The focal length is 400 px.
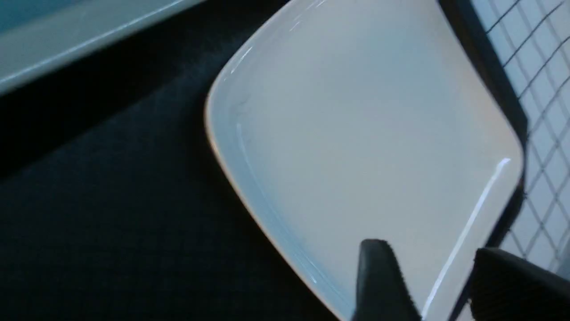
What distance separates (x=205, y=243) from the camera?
0.713 feet

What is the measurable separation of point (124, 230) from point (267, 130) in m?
0.095

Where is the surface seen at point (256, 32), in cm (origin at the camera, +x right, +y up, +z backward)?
(-1.7, 7.5, -22.6)

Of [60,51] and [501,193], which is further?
[501,193]

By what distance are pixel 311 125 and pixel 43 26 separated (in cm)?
17.0

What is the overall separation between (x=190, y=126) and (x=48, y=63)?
108mm

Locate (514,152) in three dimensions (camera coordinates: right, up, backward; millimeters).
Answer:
(216, 13, -384)

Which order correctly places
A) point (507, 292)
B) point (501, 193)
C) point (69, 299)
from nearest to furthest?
point (507, 292) → point (69, 299) → point (501, 193)

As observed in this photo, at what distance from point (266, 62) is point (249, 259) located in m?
0.114

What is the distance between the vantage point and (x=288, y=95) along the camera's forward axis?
0.249 m

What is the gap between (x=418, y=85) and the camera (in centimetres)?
32.0

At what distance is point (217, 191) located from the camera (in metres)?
0.224

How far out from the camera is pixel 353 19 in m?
0.282

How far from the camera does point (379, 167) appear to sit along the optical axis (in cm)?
29.0

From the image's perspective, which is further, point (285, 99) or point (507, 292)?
point (285, 99)

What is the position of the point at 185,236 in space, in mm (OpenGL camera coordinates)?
(-53, -37, -212)

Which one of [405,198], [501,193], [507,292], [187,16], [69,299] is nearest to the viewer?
[507,292]

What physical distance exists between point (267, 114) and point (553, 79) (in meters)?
0.390

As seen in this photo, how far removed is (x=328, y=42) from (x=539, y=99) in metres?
0.296

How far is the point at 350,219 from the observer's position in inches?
10.62

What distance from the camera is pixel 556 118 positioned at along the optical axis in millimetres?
454

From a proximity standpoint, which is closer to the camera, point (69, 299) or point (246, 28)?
point (69, 299)

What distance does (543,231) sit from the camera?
41.9cm
